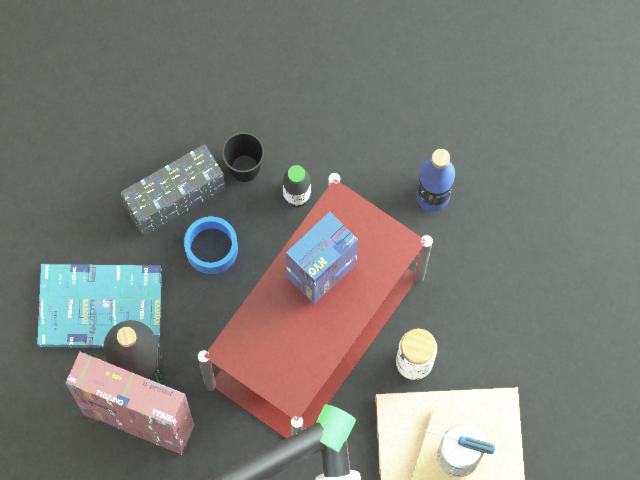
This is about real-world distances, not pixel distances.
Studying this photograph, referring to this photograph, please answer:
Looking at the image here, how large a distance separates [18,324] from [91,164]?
1.048ft

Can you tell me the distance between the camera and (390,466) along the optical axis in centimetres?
357.6

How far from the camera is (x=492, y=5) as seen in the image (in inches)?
150.97

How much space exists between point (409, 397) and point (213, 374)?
0.34 m

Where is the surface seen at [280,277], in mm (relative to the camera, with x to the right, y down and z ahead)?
(-65, 62, 3441)

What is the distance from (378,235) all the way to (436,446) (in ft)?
1.27

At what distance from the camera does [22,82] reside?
12.433 feet

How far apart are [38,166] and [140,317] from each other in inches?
13.50

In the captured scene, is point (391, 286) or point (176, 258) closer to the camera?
point (391, 286)

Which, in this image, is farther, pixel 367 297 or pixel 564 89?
pixel 564 89

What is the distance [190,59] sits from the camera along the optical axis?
12.478ft

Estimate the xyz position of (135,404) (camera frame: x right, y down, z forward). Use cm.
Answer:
(-29.7, 26.5, 334.4)

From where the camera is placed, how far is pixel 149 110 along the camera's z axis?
12.392 feet

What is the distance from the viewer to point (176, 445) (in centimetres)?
352.9

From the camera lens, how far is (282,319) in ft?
11.23

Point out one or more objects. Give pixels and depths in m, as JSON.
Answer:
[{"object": "can", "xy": [457, 454], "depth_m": 3.440}, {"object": "bottle", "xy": [135, 350], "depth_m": 3.379}]

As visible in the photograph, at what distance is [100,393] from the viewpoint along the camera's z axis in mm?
3348
